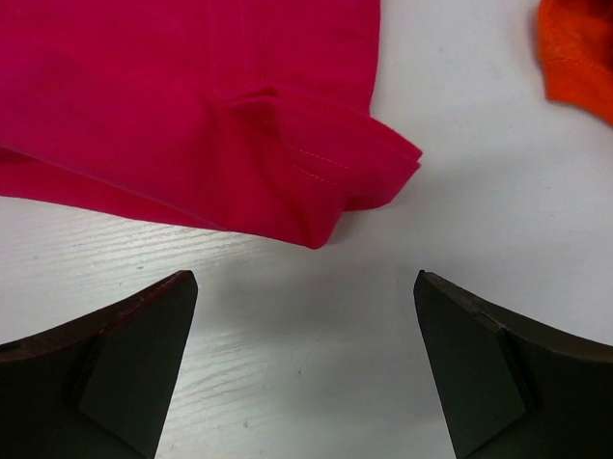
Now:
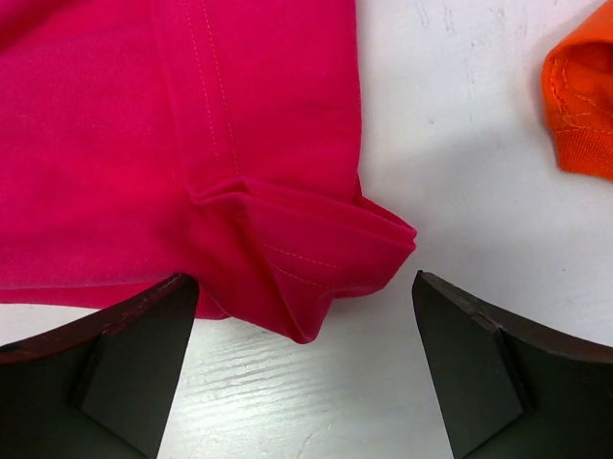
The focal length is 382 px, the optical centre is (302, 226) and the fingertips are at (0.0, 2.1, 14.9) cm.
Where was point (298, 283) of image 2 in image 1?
[318, 183]
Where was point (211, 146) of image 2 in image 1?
[242, 50]
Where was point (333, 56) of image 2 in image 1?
out of view
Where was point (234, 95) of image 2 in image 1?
[266, 6]
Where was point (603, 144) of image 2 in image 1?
[585, 74]
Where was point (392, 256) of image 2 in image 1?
[400, 168]
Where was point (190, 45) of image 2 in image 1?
out of view
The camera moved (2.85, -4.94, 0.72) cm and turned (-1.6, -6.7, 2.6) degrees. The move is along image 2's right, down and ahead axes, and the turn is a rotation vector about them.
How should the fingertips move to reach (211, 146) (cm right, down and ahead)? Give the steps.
In image 1: (242, 50)
Lens distortion: small
Corrected for the turn = (242, 50) rotated by (1.6, 6.7, -2.6) degrees = (279, 41)
Disparity in y = 41 - 146 = -105 px
Pixels from centre = 41 - 226 = -185 px
Depth = (focal length × move down - pixels from centre × move ahead) / disparity = (382 × (-4.94) - (-185) × 0.72) / (-105) = (-1887.08 - (-133.2)) / (-105) = -1753.88 / (-105) = 16.7 cm
Right of the camera = (x - centre x) × depth / focal length = (211 - 302) × 16.7 / 382 = -4.0 cm
Down from the camera = (y - centre y) × depth / focal length = (146 - 226) × 16.7 / 382 = -3.5 cm
From the fingertips = (right, down, depth) - fingertips = (-4.0, -3.5, 16.7) - (0.0, 2.1, 14.9) = (-4.0, -5.6, 1.8) cm
Between the fingers? no
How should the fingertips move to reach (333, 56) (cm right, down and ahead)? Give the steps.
In image 1: out of view, so can't triangulate
Depth by eye ≈ 15.8 cm
Right of the camera = (x - centre x) × depth / focal length = (333 - 302) × 15.8 / 382 = 1.3 cm
Down from the camera = (y - centre y) × depth / focal length = (56 - 226) × 15.8 / 382 = -7.0 cm
From the fingertips = (right, down, depth) - fingertips = (1.3, -7.0, 15.8) - (0.0, 2.1, 14.9) = (1.3, -9.1, 0.9) cm
Between the fingers? no
